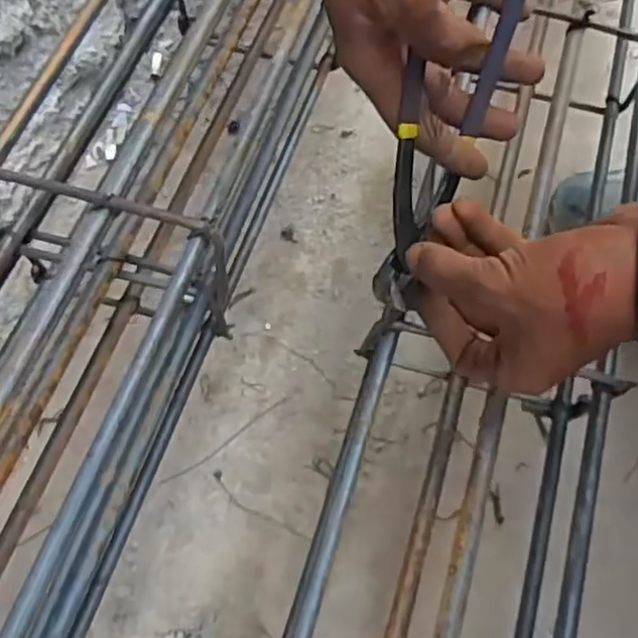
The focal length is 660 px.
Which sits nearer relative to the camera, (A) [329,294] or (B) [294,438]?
(B) [294,438]

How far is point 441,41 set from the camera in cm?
29.9

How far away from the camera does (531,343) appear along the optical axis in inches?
11.60

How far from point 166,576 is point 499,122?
1.180 ft

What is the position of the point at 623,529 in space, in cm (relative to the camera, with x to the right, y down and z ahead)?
(21.8, 15.2, 48.2)

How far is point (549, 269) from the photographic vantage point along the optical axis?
27.8 cm

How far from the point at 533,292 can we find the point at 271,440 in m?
0.270

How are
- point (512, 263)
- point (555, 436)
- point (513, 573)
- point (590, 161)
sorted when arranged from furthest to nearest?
point (590, 161) → point (513, 573) → point (555, 436) → point (512, 263)

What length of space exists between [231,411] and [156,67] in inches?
14.59

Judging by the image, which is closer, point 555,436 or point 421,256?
point 421,256

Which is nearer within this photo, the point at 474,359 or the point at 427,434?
the point at 474,359

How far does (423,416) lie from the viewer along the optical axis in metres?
0.512

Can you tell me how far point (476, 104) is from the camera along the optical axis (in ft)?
1.198

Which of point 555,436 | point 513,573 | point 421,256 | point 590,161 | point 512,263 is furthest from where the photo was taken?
point 590,161

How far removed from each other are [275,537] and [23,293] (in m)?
0.284

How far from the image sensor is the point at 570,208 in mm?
555

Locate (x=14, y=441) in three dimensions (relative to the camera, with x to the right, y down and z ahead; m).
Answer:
(-0.153, 0.062, 0.323)

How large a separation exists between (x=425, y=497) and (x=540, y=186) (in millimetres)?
206

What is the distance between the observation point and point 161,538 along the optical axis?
1.514 ft

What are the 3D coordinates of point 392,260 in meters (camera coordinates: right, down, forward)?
(0.039, -0.031, 0.358)

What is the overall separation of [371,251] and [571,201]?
0.548 feet

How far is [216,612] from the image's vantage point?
441 millimetres

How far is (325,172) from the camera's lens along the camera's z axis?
61.9 cm
